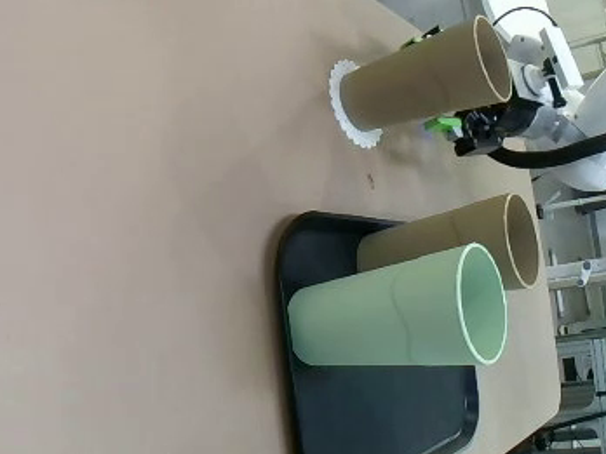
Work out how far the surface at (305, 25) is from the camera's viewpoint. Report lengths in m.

approx. 0.611 m

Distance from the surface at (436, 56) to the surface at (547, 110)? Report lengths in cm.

approx. 19.9 cm

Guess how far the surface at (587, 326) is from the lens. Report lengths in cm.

approx. 270.6 cm

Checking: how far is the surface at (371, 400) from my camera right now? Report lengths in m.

approx. 0.573 m

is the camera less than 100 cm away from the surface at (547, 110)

yes

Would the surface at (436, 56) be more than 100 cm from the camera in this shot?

no

